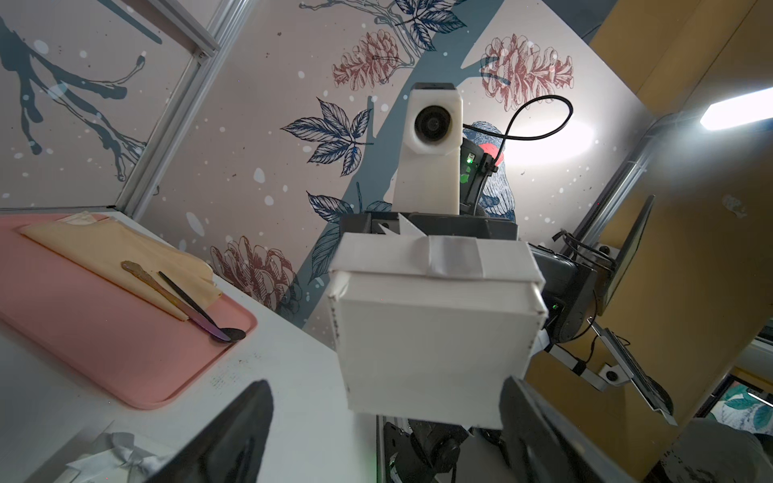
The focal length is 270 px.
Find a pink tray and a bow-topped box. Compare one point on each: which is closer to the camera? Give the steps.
Pink tray: pixel (143, 354), depth ≈ 37.1 cm
Bow-topped box: pixel (436, 304), depth ≈ 8.8 cm
Compare the depths: 8.8 < 37.1
Answer: bow-topped box
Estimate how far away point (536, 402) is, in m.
0.079
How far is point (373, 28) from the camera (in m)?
0.647
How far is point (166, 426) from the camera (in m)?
0.320
